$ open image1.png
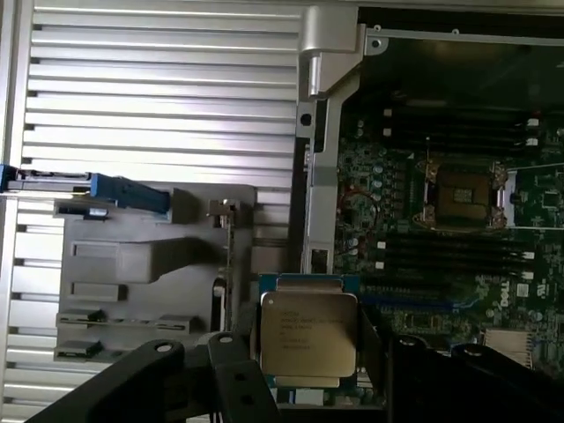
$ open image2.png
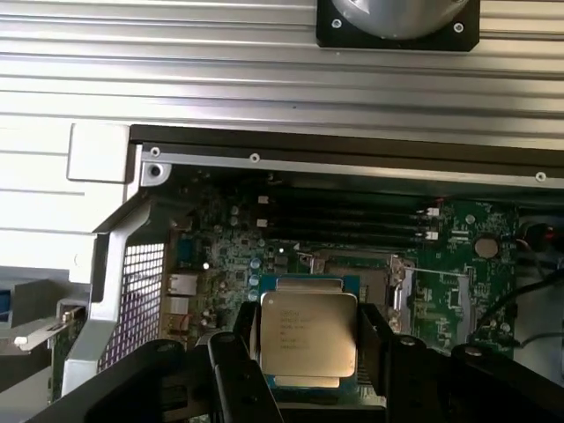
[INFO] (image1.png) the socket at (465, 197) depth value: 364 mm.
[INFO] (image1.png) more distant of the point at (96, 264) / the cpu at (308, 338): The point at (96, 264).
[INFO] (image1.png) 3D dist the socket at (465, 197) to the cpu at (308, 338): 302 mm.
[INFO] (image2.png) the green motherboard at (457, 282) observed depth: 314 mm.
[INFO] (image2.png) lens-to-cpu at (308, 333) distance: 133 mm.
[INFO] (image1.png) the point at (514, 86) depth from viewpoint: 306 mm.
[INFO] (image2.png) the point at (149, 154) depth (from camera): 175 mm.
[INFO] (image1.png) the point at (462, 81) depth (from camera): 304 mm.
